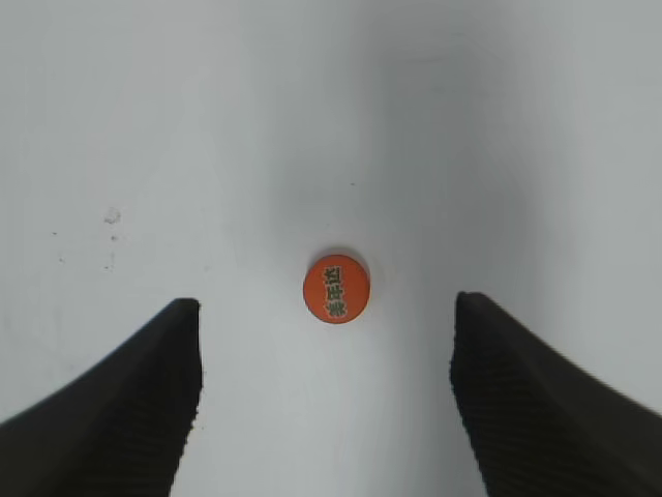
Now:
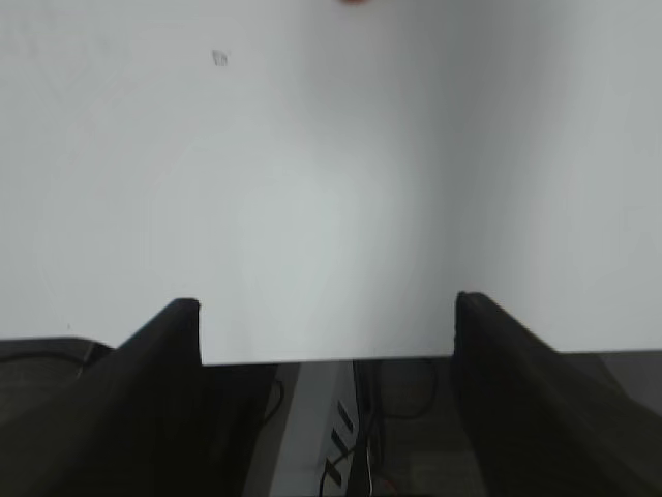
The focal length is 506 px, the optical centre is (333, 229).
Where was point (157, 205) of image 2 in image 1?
out of view
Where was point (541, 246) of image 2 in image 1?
out of view
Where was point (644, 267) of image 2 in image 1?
out of view
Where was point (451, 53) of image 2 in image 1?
[438, 375]
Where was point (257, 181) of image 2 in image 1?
out of view
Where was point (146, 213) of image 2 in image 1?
out of view
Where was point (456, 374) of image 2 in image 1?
on the gripper
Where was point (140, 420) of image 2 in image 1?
on the gripper
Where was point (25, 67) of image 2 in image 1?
out of view
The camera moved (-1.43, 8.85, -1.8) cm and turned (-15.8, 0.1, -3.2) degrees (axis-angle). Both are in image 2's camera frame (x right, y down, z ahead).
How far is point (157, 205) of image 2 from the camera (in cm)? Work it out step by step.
In image 1: out of view, so can't triangulate
Estimated depth ≈ 28.9 cm
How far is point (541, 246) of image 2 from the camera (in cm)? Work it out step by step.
In image 1: out of view, so can't triangulate
Estimated depth ≈ 27.3 cm
